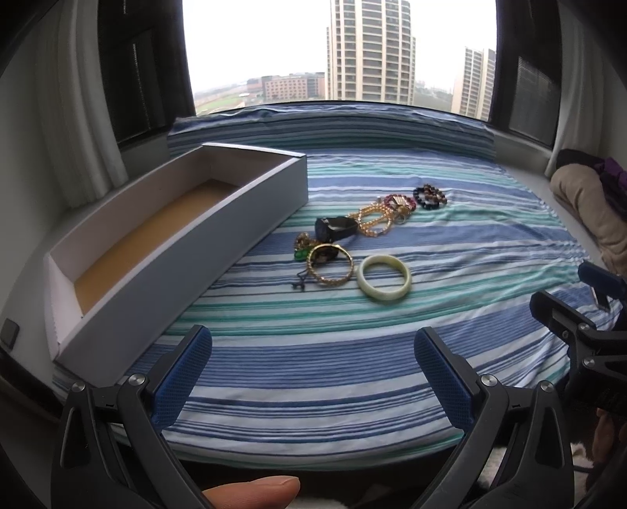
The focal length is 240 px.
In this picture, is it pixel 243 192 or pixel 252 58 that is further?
pixel 252 58

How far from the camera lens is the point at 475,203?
0.46m

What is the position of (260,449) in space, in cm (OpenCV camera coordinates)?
(-4.9, 17.9, 17.3)

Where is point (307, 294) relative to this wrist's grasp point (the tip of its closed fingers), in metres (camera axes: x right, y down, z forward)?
(-0.006, 0.010, 0.176)

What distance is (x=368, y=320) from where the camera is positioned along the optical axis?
10.78 inches

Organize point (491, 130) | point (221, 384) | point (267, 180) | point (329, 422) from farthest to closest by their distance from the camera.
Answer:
point (491, 130) → point (267, 180) → point (221, 384) → point (329, 422)

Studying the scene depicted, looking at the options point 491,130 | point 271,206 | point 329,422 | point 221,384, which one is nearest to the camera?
point 329,422

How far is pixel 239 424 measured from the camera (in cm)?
19.1

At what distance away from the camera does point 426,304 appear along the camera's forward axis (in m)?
0.28

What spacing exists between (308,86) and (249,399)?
0.90 metres

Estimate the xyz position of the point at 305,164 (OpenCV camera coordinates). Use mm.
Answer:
(-12, -166, 403)

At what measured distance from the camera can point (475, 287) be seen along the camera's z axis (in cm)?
29.7

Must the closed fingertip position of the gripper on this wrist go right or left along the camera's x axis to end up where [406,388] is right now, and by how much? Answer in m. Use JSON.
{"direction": "right", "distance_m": 0.098}

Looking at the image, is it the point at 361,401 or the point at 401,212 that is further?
the point at 401,212

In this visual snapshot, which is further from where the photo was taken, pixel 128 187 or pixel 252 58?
pixel 252 58

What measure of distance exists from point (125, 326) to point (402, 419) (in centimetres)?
31.3

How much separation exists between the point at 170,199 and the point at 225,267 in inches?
12.05

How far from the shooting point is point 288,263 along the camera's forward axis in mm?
346

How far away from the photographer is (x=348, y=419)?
0.19m

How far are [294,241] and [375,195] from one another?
21.1 cm

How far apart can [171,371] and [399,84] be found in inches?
39.61

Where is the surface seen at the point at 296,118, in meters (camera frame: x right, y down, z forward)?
(-0.045, -0.419, 0.635)

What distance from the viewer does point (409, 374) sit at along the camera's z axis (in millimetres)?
222

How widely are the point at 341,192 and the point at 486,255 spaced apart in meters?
0.31

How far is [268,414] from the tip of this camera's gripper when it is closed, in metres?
0.14

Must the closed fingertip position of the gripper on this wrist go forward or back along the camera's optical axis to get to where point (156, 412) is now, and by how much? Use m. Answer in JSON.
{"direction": "back", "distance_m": 0.077}

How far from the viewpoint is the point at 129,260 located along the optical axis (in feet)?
1.18
